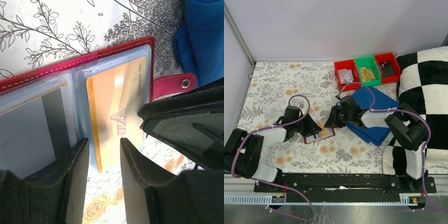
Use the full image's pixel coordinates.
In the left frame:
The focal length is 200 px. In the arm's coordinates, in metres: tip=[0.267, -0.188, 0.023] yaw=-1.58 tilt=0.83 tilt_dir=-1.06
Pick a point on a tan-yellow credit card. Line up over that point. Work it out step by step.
Tan-yellow credit card: at (119, 107)
Where the gripper would land: (103, 138)
Gap right in the picture: about 0.015 m
Gap up in the picture: about 0.020 m
Picture right, in the arm's axes = (cos(yaw), sin(yaw)) = (cos(-1.58), sin(-1.58)) = (-0.009, -1.000)
Picture up, in the arm's axes = (-sin(yaw), cos(yaw)) = (1.000, -0.009)
Move = gap right * picture right + gap up * picture up = 0.015 * (-0.009, -1.000) + 0.020 * (1.000, -0.009) = (0.020, -0.015) m
New position = tip + move = (0.267, -0.188) + (0.020, -0.015) = (0.287, -0.203) m
Length of the move = sqrt(0.020^2 + (-0.015)^2) = 0.025 m
Lined up already (within 0.02 m)? 0.025 >= 0.02, so no
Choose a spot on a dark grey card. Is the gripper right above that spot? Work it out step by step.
Dark grey card: at (21, 135)
Where the gripper would land: (103, 138)
Gap right in the picture: about -0.056 m
Gap up in the picture: about 0.028 m
Picture right, in the arm's axes = (cos(yaw), sin(yaw)) = (cos(-1.58), sin(-1.58)) = (-0.009, -1.000)
Picture up, in the arm's axes = (-sin(yaw), cos(yaw)) = (1.000, -0.009)
Move = gap right * picture right + gap up * picture up = -0.056 * (-0.009, -1.000) + 0.028 * (1.000, -0.009) = (0.029, 0.056) m
New position = tip + move = (0.267, -0.188) + (0.029, 0.056) = (0.296, -0.132) m
Length of the move = sqrt(0.029^2 + 0.056^2) = 0.063 m
Lined up (within 0.02 m)? 0.063 >= 0.02, so no
